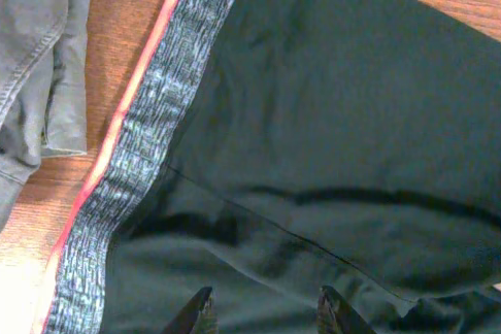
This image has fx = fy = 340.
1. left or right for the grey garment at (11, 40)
left
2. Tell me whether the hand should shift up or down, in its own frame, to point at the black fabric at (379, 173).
down
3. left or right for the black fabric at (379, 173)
right
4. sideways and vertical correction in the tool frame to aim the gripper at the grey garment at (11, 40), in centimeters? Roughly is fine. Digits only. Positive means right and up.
(-15, 6)
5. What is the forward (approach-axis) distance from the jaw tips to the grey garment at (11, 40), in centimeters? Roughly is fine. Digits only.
14
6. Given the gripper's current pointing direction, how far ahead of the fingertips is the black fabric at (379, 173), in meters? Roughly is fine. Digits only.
0.19
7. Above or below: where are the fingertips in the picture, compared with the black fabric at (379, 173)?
below
